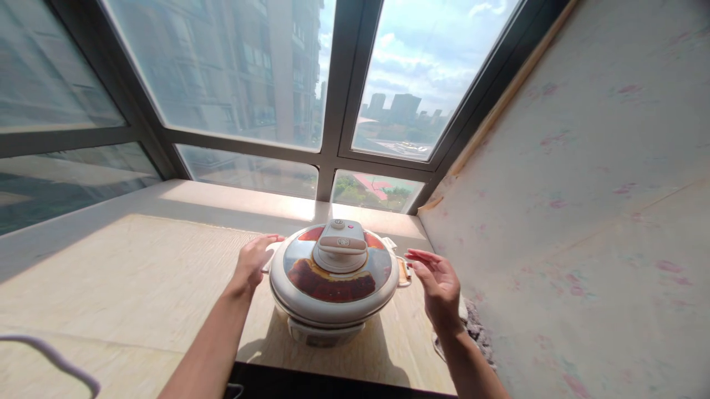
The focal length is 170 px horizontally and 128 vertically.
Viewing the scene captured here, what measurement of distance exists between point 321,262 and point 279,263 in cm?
7.8

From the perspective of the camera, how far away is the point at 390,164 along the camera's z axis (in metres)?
0.769

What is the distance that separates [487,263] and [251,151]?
1.745 metres

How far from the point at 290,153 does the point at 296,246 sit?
688mm

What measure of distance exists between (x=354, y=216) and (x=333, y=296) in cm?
59.3

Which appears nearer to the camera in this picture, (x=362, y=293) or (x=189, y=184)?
(x=362, y=293)

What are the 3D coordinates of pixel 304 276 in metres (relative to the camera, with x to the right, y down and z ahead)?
(-0.081, 0.174, 0.296)

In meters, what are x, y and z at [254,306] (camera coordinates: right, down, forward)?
(-0.246, 0.356, 0.435)

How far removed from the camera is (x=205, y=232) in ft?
2.088

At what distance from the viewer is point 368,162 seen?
2.556 ft

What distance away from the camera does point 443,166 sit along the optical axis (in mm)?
757

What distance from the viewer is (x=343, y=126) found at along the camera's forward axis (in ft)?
2.246

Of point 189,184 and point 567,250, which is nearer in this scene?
point 567,250

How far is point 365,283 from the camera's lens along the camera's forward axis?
299 millimetres

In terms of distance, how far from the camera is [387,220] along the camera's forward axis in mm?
864

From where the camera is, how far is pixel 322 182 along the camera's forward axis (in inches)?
34.19

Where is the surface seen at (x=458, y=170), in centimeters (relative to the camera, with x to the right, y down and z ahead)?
(40.6, -15.3, 65.9)

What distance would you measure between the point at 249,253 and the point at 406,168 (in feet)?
2.339

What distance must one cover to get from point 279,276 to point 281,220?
0.458 meters

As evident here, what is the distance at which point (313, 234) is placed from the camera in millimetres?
393
